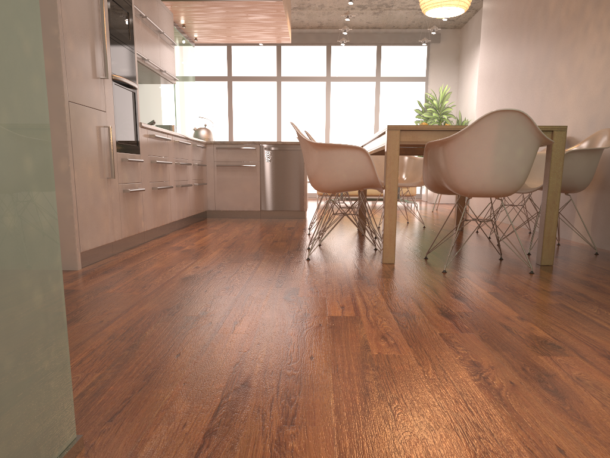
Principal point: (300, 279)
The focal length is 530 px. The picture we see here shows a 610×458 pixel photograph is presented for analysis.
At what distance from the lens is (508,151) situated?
9.04 ft

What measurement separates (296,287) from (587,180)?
2346mm

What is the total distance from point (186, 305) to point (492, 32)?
19.8ft

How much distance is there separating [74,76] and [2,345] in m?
2.51

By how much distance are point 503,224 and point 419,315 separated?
13.8 feet

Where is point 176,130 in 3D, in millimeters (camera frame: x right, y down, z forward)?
(-1541, -1844, 6479)

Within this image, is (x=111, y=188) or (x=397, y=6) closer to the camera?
(x=111, y=188)

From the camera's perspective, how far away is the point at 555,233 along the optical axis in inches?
123

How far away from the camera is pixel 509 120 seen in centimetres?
267

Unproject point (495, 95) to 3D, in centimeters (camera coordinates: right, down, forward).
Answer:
(234, -222, 633)

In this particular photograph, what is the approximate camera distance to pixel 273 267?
3.05 meters

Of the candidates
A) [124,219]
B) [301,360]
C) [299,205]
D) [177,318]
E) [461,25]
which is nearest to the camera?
[301,360]

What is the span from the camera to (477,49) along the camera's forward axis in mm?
9441

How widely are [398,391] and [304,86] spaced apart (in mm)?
10468

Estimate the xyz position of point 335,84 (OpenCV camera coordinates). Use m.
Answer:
(0.70, -4.02, 10.85)

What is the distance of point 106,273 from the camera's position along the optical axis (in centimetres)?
283

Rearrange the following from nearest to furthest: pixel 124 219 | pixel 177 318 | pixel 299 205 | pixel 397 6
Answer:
1. pixel 177 318
2. pixel 124 219
3. pixel 299 205
4. pixel 397 6

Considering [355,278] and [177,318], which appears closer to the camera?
[177,318]

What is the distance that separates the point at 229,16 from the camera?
717 centimetres

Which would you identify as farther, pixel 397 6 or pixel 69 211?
pixel 397 6

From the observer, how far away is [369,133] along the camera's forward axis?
36.1ft

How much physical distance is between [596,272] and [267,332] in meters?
2.12

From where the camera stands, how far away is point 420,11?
942 centimetres
